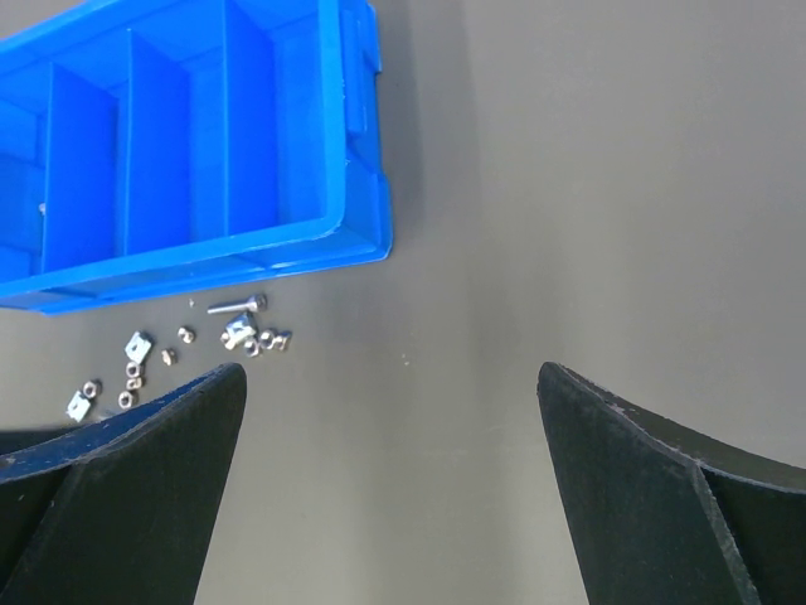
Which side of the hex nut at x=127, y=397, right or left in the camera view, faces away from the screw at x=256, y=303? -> left
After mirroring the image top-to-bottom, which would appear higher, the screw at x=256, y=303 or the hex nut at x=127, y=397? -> the hex nut
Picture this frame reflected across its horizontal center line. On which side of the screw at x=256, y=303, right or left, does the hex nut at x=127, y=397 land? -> left
